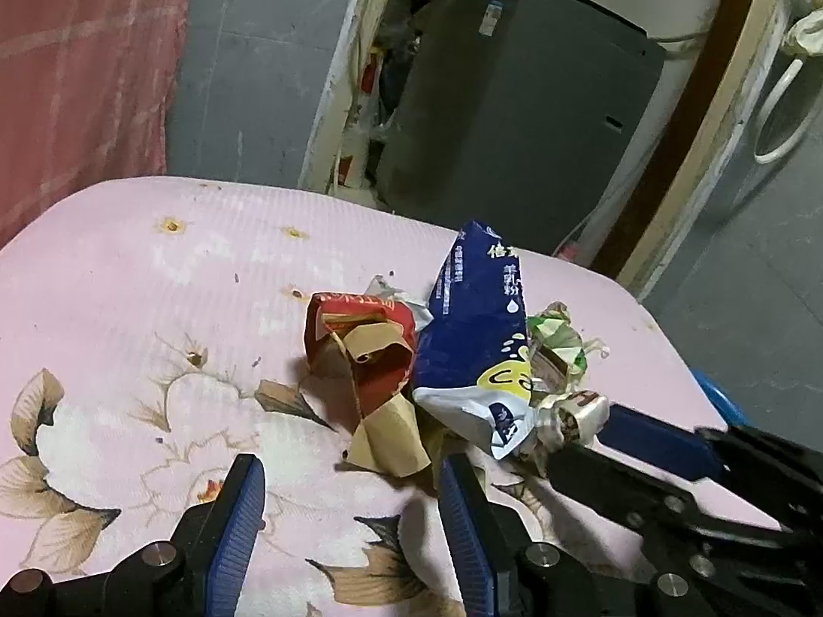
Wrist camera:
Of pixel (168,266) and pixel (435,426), pixel (168,266) is lower.
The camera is 12 cm above the table.
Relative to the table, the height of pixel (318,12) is 12 cm.
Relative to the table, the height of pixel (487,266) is 4 cm.
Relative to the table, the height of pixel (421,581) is 0 cm.
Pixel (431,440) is 2 cm above the table.
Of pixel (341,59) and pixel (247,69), pixel (247,69) is lower.
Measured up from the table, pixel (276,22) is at 9 cm.
